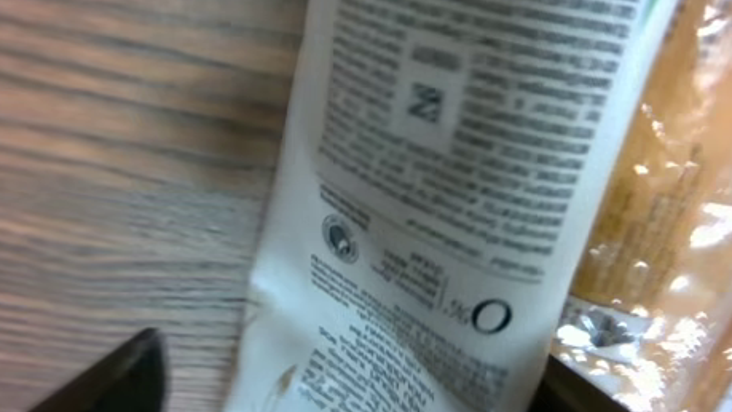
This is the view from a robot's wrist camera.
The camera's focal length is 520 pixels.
Q1. Looking at this wrist-camera photo, should the end effector go up or down to be pointed right at the packet at x=681, y=307?
A1. up

Q2. Sideways distance, fingertips to the packet at x=681, y=307 in cm? Round it. Leave out the unit. Use signs: + is left.
A2. -6

